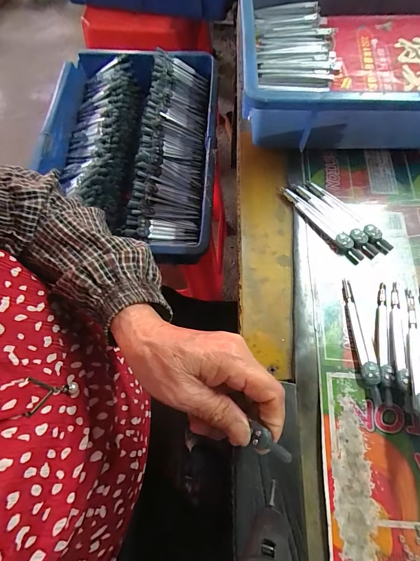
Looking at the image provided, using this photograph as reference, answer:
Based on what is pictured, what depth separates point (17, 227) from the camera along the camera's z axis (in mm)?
283

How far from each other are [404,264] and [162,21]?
0.812 meters

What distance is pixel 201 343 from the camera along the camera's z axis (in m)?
0.211

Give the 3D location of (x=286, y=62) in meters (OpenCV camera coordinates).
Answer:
(0.097, -0.277, 0.393)

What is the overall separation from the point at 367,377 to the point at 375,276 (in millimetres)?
102

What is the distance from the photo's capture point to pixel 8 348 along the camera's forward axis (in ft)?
0.737

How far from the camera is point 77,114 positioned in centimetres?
60.2

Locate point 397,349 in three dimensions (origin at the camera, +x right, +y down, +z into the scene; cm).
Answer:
(16.3, 6.0, 26.9)

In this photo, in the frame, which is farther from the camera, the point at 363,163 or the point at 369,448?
the point at 363,163

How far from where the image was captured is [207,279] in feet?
2.261

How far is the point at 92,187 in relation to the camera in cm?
48.2

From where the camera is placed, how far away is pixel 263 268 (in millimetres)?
315

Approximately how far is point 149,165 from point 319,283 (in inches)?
13.13

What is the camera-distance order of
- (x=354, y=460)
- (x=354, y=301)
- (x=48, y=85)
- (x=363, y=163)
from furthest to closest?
1. (x=48, y=85)
2. (x=363, y=163)
3. (x=354, y=301)
4. (x=354, y=460)

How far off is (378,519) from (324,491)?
1.67 inches

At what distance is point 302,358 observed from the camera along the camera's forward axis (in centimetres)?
27.4

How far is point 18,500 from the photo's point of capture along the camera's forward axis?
0.663 ft

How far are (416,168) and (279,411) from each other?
32.5cm

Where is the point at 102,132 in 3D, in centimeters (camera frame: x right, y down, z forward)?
(-18.4, -25.4, 53.0)

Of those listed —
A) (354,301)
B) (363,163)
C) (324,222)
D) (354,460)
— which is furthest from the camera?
(363,163)

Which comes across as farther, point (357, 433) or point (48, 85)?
point (48, 85)

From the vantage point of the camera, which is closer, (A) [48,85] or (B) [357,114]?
(B) [357,114]

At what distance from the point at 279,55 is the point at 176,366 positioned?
1.346ft
